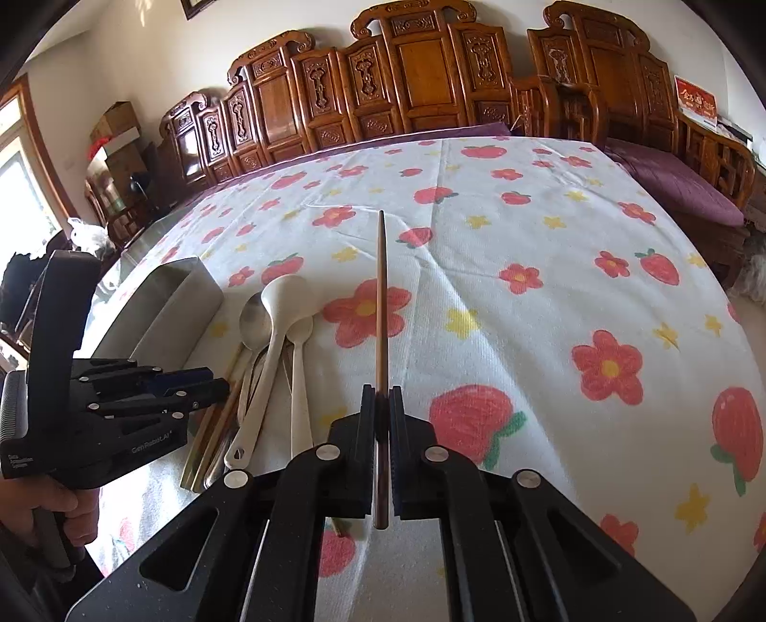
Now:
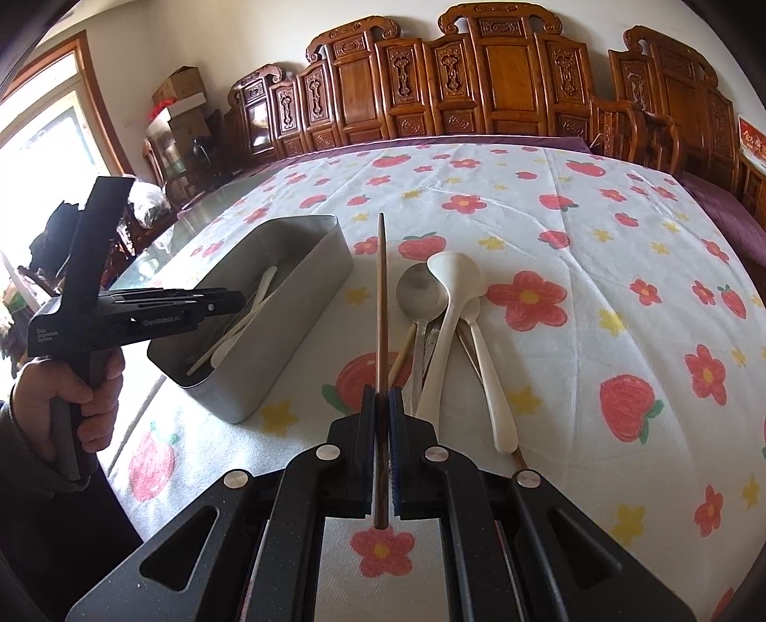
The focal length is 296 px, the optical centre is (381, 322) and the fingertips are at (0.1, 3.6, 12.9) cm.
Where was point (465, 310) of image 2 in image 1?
[293, 333]
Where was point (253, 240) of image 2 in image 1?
[148, 287]
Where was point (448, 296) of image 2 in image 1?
[272, 322]
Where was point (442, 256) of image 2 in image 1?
[275, 281]
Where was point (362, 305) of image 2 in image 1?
[222, 338]
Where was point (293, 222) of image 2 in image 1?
[177, 266]
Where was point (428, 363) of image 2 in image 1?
[253, 392]
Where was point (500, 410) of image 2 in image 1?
[302, 436]
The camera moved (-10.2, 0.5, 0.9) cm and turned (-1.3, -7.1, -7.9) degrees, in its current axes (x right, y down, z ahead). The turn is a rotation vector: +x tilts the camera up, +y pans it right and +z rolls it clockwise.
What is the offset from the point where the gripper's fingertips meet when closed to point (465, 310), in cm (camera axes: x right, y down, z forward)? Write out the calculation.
Match in image 1: (293, 333)
Lens distortion: small
With the camera's turn undone = (293, 333) rotated by (1.3, 7.1, 7.9) degrees = (331, 317)
Shift in x = 331 − 465 = -134 px
Pixels from centre = 331 − 381 = -50 px
Depth = (focal length × move right − pixels from centre × move ahead) ÷ shift = (296 × (-10.2) − (-50) × 0.9) ÷ (-134) = (-3019.2 − (-45)) ÷ (-134) = -2974.2 ÷ (-134) = 22.2 cm
Right of the camera ≈ 6.5 cm
Down from the camera ≈ -1.0 cm
Offset = (right, down, depth) − fingertips = (6.5, -1.0, 22.2) − (0.1, 3.6, 12.9) = (6.4, -4.6, 9.3) cm
Between the fingers? no
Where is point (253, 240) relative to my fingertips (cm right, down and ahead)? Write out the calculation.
Match in image 1: (148, 287)
Lens distortion: too large to triangulate
Estimated depth ≈ 31.0 cm
Right of the camera ≈ -14.7 cm
Down from the camera ≈ -9.5 cm
Offset = (right, down, depth) − fingertips = (-14.7, -9.5, 31.0) − (0.1, 3.6, 12.9) = (-14.8, -13.1, 18.1) cm
Between the fingers? no
